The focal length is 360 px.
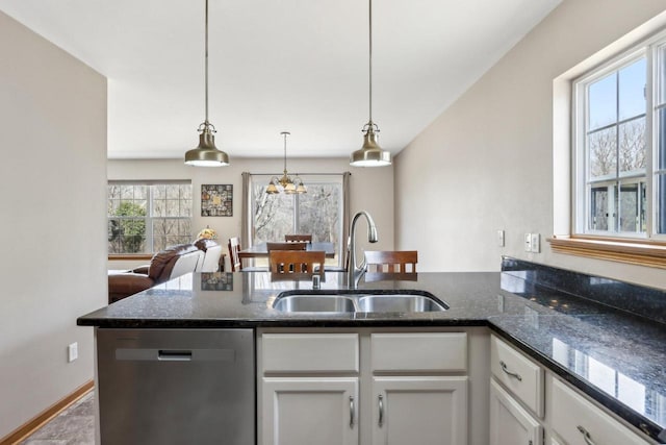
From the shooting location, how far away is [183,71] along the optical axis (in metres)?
2.77

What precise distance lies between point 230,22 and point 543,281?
229 cm

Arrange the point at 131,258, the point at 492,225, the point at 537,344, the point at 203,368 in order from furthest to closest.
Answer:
the point at 131,258, the point at 492,225, the point at 203,368, the point at 537,344

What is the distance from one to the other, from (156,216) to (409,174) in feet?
15.6

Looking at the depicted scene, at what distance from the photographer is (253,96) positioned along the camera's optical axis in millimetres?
3352

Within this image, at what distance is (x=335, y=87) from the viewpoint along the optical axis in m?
3.12

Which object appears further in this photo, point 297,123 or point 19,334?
point 297,123

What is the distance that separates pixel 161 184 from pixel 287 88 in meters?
4.67

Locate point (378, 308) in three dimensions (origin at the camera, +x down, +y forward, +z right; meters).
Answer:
(0.45, 1.84, 0.23)

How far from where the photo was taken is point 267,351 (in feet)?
4.33

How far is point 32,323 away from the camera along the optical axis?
2.14 metres

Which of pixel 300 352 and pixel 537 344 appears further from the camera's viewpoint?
pixel 300 352

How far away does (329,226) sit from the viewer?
22.6 ft

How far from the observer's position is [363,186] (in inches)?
266

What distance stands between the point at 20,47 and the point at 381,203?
17.9 feet

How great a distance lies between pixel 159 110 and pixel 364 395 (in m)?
3.62

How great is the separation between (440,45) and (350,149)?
141 inches

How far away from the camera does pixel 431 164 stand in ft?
14.2

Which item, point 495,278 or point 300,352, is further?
point 495,278

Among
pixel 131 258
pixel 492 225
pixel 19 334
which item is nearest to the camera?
pixel 19 334

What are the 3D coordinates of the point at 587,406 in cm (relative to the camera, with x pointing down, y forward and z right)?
(44, 86, 61)

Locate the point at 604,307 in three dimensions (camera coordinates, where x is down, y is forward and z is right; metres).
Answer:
(0.35, 1.48, 1.12)

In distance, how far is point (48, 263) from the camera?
2252 millimetres
